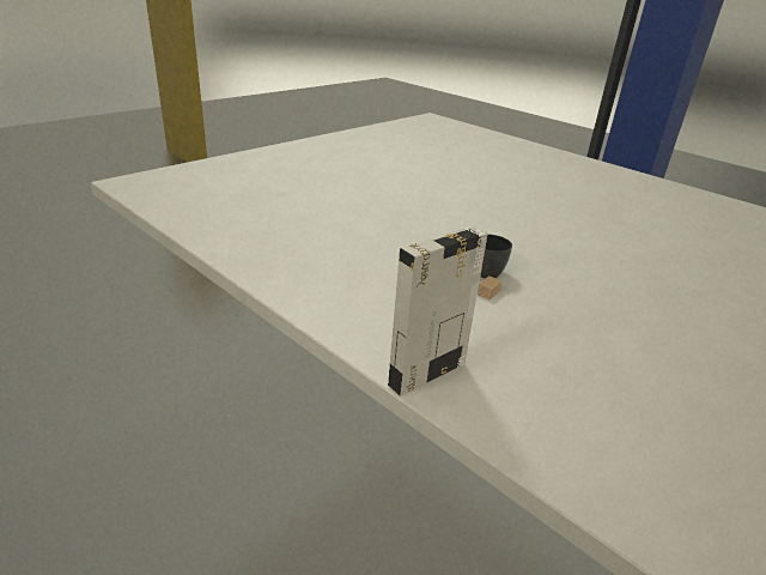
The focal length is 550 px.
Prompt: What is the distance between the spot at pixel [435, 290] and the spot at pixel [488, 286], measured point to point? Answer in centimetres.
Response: 27 centimetres

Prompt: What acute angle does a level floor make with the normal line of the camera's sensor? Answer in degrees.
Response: 31 deg

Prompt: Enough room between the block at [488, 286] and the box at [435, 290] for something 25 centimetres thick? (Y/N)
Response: N

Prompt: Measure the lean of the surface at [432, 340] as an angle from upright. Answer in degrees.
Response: 0 deg

